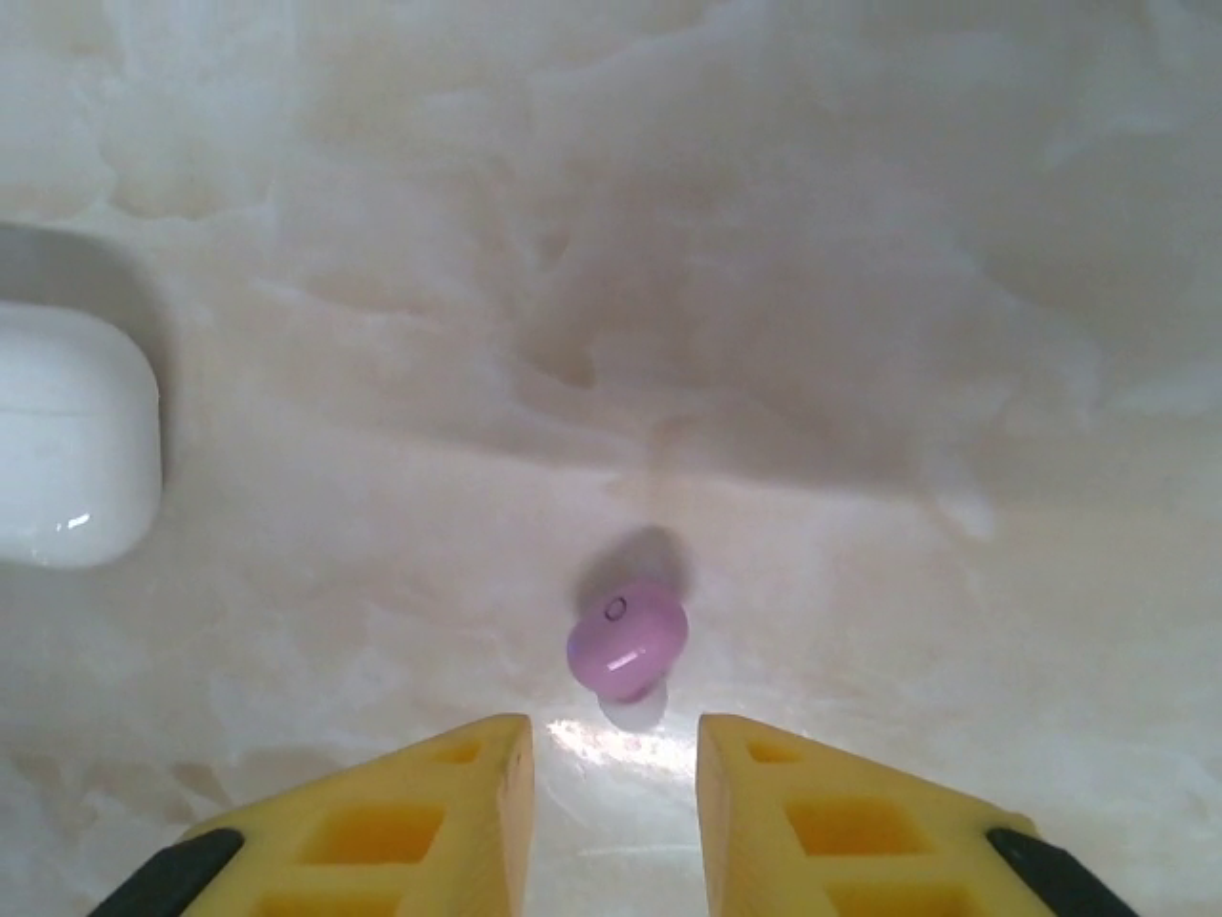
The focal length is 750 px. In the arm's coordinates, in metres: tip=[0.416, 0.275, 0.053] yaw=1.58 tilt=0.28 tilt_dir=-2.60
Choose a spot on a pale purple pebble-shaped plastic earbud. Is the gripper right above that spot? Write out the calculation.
Pale purple pebble-shaped plastic earbud: pixel (631, 635)
Where the gripper would land: (640, 646)
Offset right in the image ≈ -0.002 m
Offset up in the image ≈ 0.002 m
Image right, in the arm's axes = (cos(yaw), sin(yaw)) = (cos(1.58), sin(1.58)) = (-0.009, 1.000)
Image up, in the arm's axes = (-sin(yaw), cos(yaw)) = (-1.000, -0.009)
Move = offset right × image right + offset up × image up = -0.002 × (-0.009, 1.000) + 0.002 × (-1.000, -0.009) = (-0.002, -0.002) m
Goal = tip + move = (0.416, 0.275) + (-0.002, -0.002) = (0.414, 0.273) m
Distance to move = √((-0.002)² + (-0.002)²) = 0.003 m
Lined up (within 0.02 m)? 0.003 < 0.02, so yes
